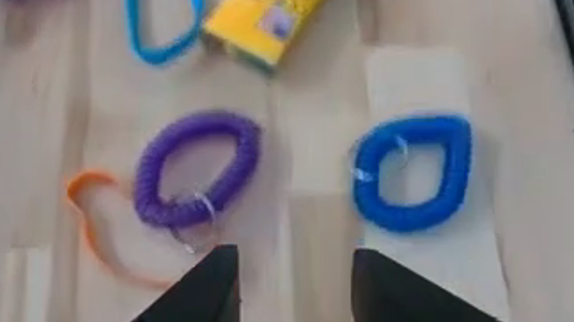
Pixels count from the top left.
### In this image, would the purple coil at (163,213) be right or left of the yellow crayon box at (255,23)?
Left.

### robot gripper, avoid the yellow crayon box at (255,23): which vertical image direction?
Down.

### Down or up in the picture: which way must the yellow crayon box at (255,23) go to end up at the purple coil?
Down.

